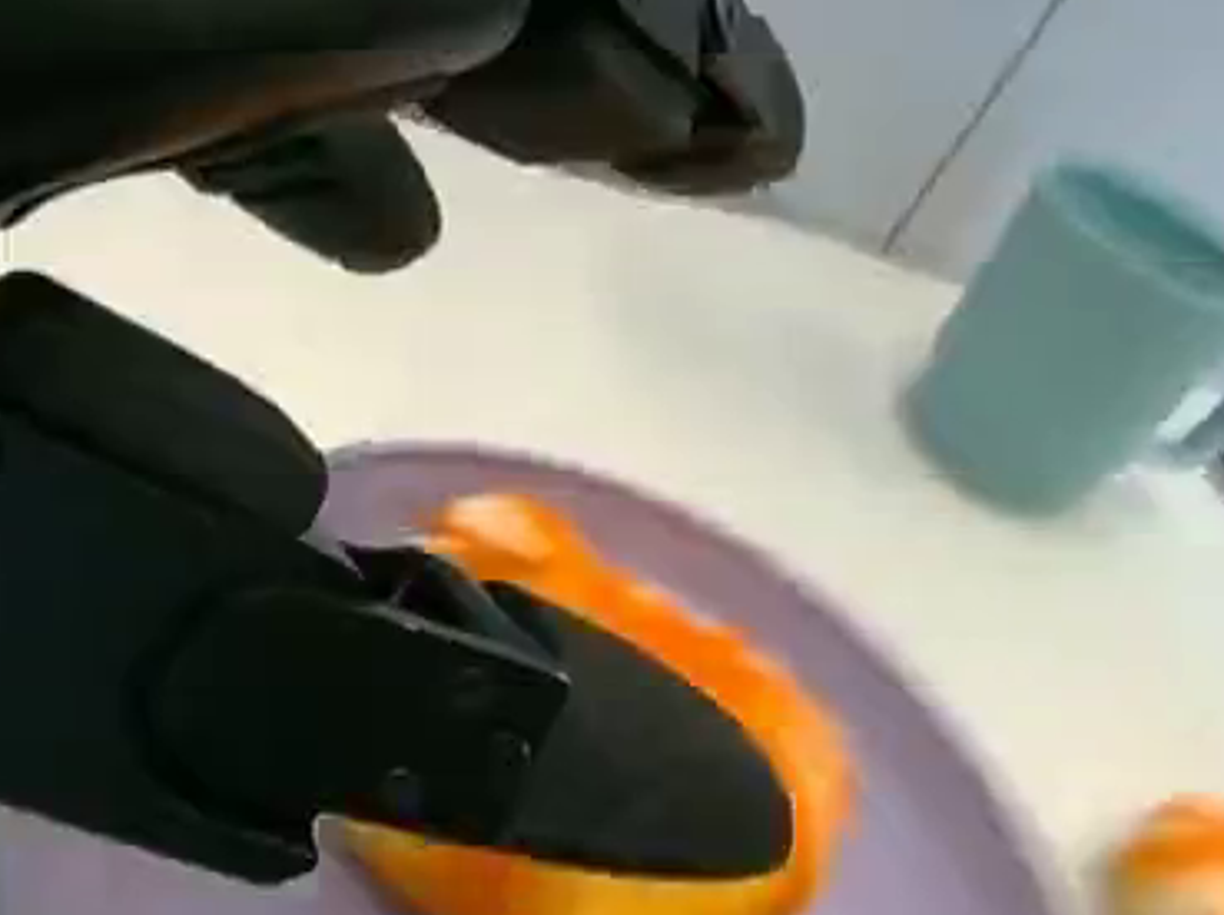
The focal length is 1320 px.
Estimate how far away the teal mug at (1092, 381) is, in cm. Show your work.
True size ≈ 11.0 cm
Endpoints: (1008, 508), (1203, 216)
Size in pixels = √((1203 − 1008)² + (508 − 216)²) = 351 px
Distance from the camera = focal length × true size / size in pixels = 1320 × 11.0 / 351 = 41.4 cm
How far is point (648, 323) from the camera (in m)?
0.441
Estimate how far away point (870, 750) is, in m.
0.291
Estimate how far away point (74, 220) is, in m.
0.370
